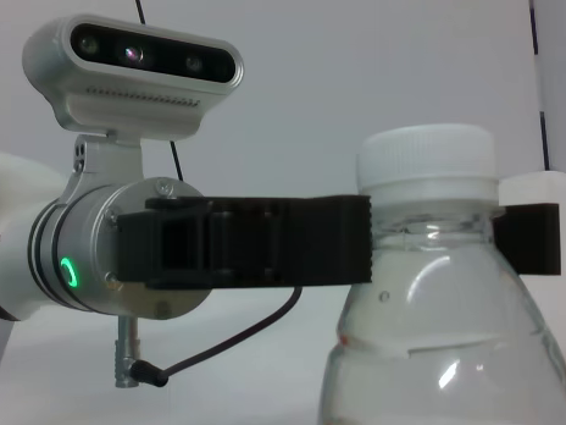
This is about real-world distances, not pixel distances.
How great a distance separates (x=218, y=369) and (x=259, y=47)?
1.162ft

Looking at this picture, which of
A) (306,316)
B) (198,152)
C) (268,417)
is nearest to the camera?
(268,417)

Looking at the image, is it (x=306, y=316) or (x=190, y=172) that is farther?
(x=190, y=172)

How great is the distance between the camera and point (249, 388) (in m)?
0.500

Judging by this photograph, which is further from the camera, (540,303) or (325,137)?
(325,137)

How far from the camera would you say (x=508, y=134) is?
825 mm

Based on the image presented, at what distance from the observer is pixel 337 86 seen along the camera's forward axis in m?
0.774

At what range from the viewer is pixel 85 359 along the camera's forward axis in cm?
59.3

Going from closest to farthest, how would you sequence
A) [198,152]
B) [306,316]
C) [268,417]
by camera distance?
1. [268,417]
2. [306,316]
3. [198,152]

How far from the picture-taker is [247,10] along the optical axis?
2.413 ft

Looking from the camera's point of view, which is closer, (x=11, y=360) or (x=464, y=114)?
(x=11, y=360)

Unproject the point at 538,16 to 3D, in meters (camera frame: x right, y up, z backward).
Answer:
(0.263, 0.202, -0.780)

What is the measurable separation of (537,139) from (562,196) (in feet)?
0.330

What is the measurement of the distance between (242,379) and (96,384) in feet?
0.379

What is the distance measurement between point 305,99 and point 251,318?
0.266 m

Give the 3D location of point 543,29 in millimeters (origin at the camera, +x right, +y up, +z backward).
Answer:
(267, 187, -777)

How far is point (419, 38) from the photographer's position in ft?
2.545

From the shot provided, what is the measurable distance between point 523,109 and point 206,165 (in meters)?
0.350

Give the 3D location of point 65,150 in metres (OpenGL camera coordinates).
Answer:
(-0.220, 0.062, -0.740)

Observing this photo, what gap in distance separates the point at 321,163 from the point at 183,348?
0.296 meters

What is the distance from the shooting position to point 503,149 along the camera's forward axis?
2.721 feet

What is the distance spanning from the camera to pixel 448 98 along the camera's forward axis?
800 millimetres

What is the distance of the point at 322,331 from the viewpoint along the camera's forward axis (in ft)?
1.844
